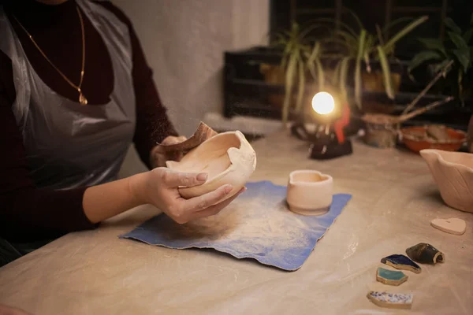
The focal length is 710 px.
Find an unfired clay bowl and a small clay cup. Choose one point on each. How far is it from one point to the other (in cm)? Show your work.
Unfired clay bowl: pixel (218, 164), depth ≈ 119.0 cm
Small clay cup: pixel (309, 192), depth ≈ 120.9 cm
Gap across the image ≈ 16.1 cm
Depth gap = 120.9 - 119.0 = 1.9 cm
Straight-line distance = √(gap across the image² + depth gap²) = √(16.1² + 1.9²) = 16.2 cm
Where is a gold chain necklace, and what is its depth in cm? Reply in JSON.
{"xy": [76, 87], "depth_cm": 143.6}
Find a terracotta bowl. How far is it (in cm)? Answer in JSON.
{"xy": [432, 143], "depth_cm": 154.7}
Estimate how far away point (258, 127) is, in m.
2.042
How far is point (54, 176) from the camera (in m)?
1.425
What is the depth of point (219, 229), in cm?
117.3
